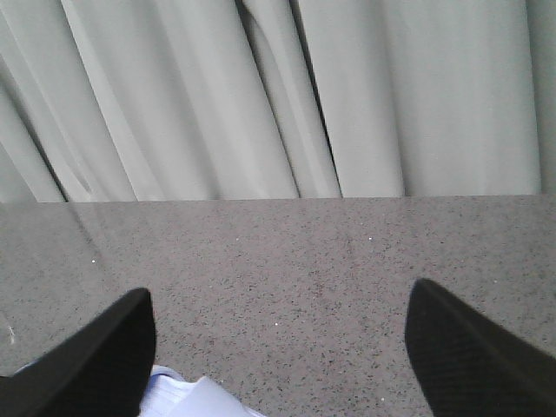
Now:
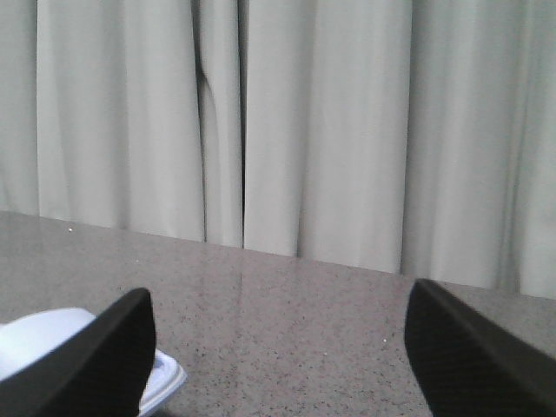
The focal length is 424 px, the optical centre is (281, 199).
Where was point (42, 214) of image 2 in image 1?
[139, 199]
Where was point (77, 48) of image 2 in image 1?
[109, 23]
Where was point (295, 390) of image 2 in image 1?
hidden
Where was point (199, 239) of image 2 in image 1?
[292, 195]
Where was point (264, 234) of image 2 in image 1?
[362, 177]
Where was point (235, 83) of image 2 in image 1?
[286, 11]
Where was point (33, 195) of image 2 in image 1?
[125, 182]
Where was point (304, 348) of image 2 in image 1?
hidden
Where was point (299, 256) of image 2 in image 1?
[408, 195]
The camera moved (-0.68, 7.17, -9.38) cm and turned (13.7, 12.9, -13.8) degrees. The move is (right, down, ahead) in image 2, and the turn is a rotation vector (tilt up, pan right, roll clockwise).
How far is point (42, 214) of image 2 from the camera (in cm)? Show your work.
Match in image 1: (139, 199)
Lens distortion: small
Without the rotation = (139, 199) rotated by (-13.7, -12.9, 13.8) degrees = (10, 256)
Parallax in y = 256 - 214 = 42 px
Pixels from centre = 256 - 199 = 57 px
Depth = (focal length * move down - pixels from centre * move ahead) / parallax = (424 * 7.17 - 57 * (-9.38)) / 42 = (3040.08 - (-534.66)) / 42 = 3574.74 / 42 = 85.1 cm
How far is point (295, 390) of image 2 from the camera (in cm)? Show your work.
Match in image 1: hidden, so can't triangulate
Estimated depth ~ 38.6 cm
